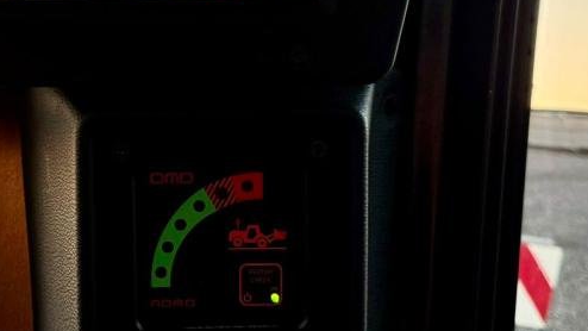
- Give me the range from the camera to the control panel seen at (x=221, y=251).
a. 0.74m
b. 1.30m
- a. 0.74m
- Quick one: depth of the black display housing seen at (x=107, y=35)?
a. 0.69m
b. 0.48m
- a. 0.69m
